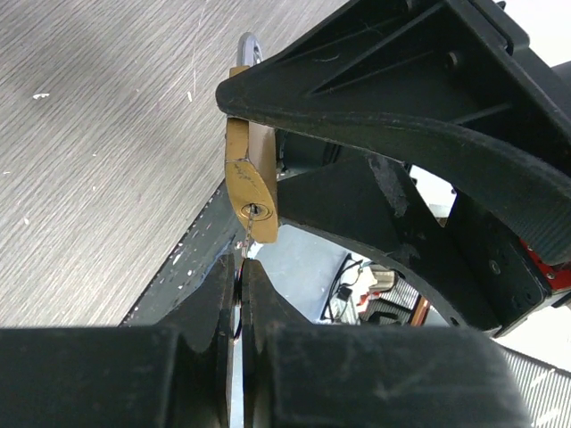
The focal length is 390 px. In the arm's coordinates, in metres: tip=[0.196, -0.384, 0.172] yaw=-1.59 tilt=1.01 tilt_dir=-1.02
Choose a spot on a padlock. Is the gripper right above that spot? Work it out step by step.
Padlock: at (252, 178)
Going straight down, the gripper lands at: (31, 186)
Error right in the image ≈ 0.011 m
Error up in the image ≈ 0.030 m
Image right, in the arm's axes = (cos(yaw), sin(yaw)) = (cos(-1.59), sin(-1.59)) = (-0.019, -1.000)
Image up, in the arm's axes = (-sin(yaw), cos(yaw)) = (1.000, -0.019)
Move = error right · image right + error up · image up = 0.011 · (-0.019, -1.000) + 0.030 · (1.000, -0.019) = (0.030, -0.012) m
New position = tip + move = (0.196, -0.384) + (0.030, -0.012) = (0.226, -0.396) m
Length of the move = √(0.030² + (-0.012)²) = 0.032 m
Lined up (within 0.02 m)? 0.032 ≥ 0.02, so no
